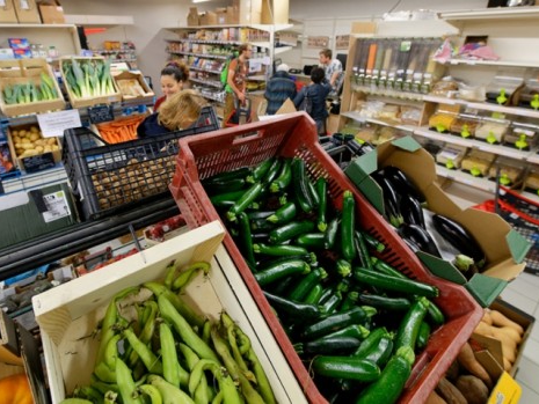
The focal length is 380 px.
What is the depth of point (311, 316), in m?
0.71
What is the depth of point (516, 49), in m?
2.16
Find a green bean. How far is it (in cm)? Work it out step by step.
Pixel: (184, 329)
Edges: (159, 295), (216, 360)
Size in the image = sqrt((216 - 159)**2 + (360 - 295)**2) = 86 px
True size ~ 13.5 cm
Distance = focal length * true size / size in the image = 380 * 13.5 / 86 = 59.7 cm
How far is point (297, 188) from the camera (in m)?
0.90
